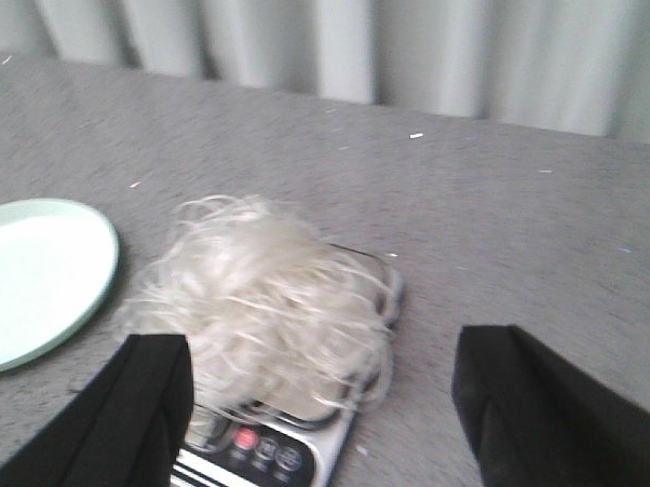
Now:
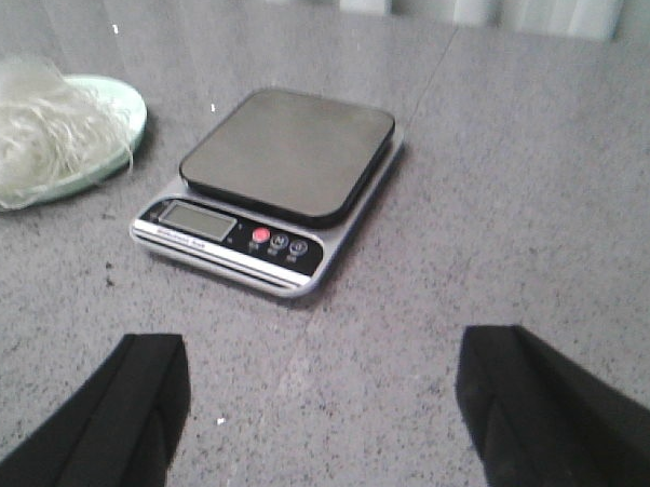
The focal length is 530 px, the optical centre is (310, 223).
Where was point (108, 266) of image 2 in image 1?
hidden
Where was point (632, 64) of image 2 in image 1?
[636, 168]
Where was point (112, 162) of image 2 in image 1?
[77, 325]
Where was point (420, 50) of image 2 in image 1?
[410, 150]
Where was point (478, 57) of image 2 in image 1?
[473, 161]
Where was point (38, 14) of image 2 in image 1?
out of view
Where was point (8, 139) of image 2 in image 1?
out of view
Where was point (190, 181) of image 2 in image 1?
hidden
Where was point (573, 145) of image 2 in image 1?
[582, 282]
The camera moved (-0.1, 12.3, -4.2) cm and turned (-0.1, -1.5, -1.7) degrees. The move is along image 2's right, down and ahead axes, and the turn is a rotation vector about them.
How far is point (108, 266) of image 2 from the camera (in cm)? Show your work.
Match in image 1: hidden, so can't triangulate
Depth ≈ 39.0 cm
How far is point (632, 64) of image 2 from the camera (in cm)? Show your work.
Match in image 1: (636, 168)
Lens distortion: small
Without the rotation = (636, 168) rotated by (0.1, 1.5, 1.7) degrees = (657, 176)
Shift in y = 176 - 64 = 112 px
Pixels from centre = 176 - 223 = -47 px
Depth = (focal length · move down - pixels from centre · move ahead) / shift = (530 · 12.3 - (-47) · (-4.2)) / 112 = (6519 - 197.4) / 112 = 6321.6 / 112 = 56.4 cm
